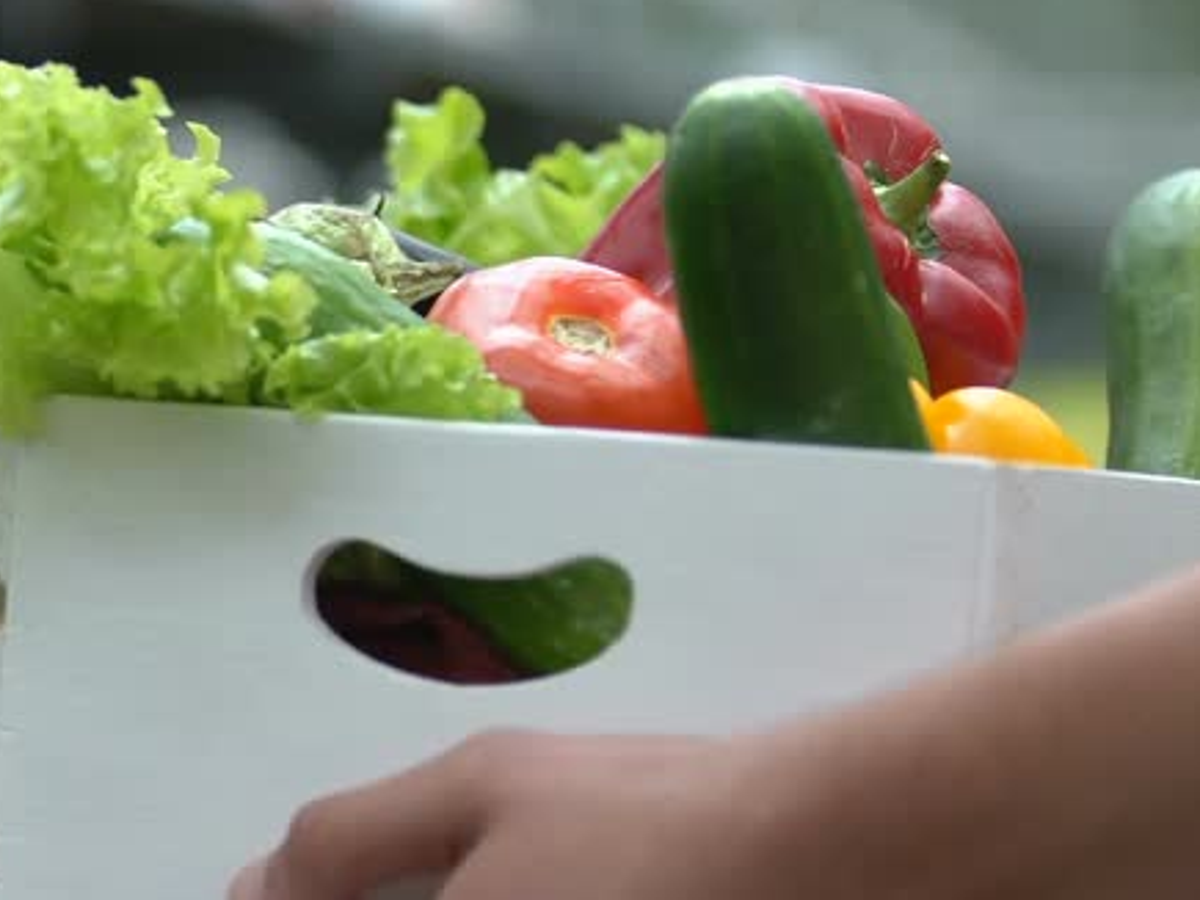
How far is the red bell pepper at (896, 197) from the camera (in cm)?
101.2
